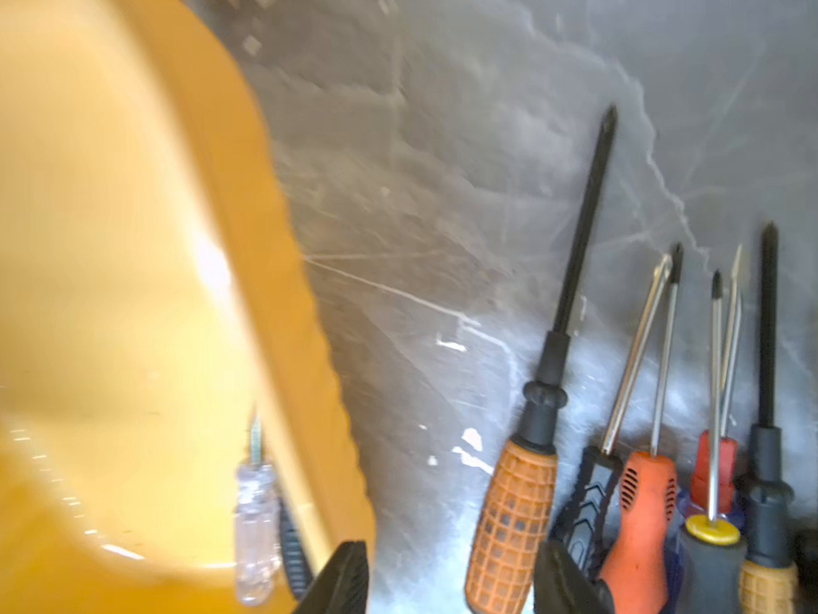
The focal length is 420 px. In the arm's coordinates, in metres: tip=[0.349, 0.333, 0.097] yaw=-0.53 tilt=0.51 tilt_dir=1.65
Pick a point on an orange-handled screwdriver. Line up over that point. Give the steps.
Orange-handled screwdriver: pixel (510, 525)
Going straight down, the gripper lands at: (496, 460)
Gap right in the image ≈ 0.007 m
Gap up in the image ≈ -0.019 m
Image right, in the arm's axes = (cos(yaw), sin(yaw)) = (cos(-0.53), sin(-0.53)) = (0.863, -0.506)
Image up, in the arm's axes = (-sin(yaw), cos(yaw)) = (0.506, 0.863)
Move = gap right × image right + gap up × image up = 0.007 × (0.863, -0.506) + (-0.019) × (0.506, 0.863) = (-0.004, -0.020) m
Goal = tip + move = (0.349, 0.333) + (-0.004, -0.020) = (0.345, 0.313) m
Length of the move = √((-0.004)² + (-0.020)²) = 0.02040 m
Lined up before the move (within 0.02 m)? 0.02040 ≥ 0.02, so no
